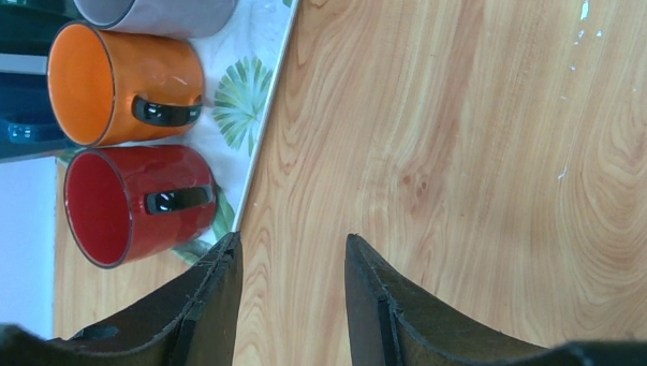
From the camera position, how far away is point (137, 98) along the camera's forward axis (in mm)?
300

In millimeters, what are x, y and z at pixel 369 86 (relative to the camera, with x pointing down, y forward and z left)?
(-61, 296, -29)

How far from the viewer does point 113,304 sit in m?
0.493

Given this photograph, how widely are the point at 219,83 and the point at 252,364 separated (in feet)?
0.761

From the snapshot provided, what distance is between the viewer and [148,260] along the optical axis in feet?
1.464

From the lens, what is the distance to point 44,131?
14.58 inches

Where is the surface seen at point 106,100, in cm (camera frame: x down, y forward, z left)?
(-6.5, 35.5, 17.1)

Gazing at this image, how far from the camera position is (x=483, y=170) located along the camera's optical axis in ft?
0.867

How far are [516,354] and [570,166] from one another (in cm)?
20.6

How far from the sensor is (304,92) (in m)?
0.324

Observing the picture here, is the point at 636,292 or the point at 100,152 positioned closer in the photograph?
the point at 636,292

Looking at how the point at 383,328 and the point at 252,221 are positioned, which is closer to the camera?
the point at 383,328

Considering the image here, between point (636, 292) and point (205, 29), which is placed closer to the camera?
point (636, 292)

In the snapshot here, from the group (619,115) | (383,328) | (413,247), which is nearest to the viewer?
(383,328)

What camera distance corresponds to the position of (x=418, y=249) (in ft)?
0.955

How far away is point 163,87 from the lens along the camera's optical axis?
0.322 meters

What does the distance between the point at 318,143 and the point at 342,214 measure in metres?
0.052

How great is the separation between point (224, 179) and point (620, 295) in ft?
0.886

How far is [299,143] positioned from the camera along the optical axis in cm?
33.1

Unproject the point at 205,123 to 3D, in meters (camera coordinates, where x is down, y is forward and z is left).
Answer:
(-0.048, 0.373, 0.096)

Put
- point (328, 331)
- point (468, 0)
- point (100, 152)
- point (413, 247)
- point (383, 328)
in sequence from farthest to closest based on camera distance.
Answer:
point (328, 331) > point (100, 152) > point (413, 247) > point (468, 0) > point (383, 328)

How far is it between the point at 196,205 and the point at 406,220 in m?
0.142

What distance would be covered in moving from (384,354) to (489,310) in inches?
8.29
